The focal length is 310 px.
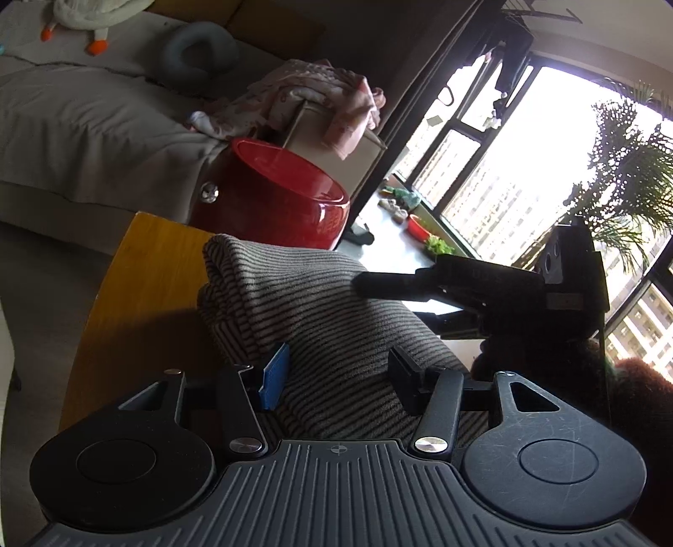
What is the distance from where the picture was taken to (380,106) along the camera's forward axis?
0.83 m

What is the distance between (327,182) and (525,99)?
121.77 inches

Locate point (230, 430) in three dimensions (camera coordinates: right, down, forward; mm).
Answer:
(-26, 37, 67)

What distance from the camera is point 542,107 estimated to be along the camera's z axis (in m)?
2.20

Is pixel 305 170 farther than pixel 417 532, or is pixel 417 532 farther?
pixel 305 170

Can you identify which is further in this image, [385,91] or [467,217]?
[467,217]

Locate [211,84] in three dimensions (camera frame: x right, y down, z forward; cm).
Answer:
(-47.8, -73.2, 96.3)

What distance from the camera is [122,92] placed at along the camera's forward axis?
2.176 ft

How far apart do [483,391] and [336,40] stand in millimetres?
1636

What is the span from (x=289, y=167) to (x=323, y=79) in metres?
0.34

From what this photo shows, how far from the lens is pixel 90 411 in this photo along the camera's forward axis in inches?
4.62

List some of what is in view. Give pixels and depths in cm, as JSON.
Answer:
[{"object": "folded black-and-white striped garment", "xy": [311, 311], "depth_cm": 15.2}, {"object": "wooden table", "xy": [139, 294], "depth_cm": 19.5}]

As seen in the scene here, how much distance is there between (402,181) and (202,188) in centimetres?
363.8

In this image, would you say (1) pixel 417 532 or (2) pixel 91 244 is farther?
(2) pixel 91 244

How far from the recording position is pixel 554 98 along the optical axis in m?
2.08

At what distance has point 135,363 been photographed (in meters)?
0.16

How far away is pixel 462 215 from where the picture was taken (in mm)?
2965

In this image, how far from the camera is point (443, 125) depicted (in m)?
3.40
